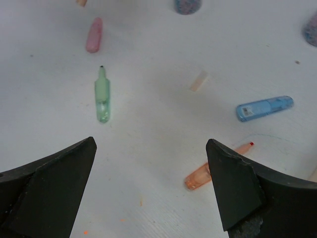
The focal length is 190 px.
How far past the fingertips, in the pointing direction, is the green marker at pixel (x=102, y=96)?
Roughly 177 mm
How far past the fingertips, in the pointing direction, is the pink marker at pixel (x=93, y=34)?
Roughly 314 mm
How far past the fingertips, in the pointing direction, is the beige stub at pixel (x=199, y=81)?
Roughly 191 mm
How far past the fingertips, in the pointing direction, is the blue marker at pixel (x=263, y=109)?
Roughly 122 mm
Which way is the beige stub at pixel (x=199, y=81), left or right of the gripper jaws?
Right
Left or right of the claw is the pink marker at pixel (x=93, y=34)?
Left
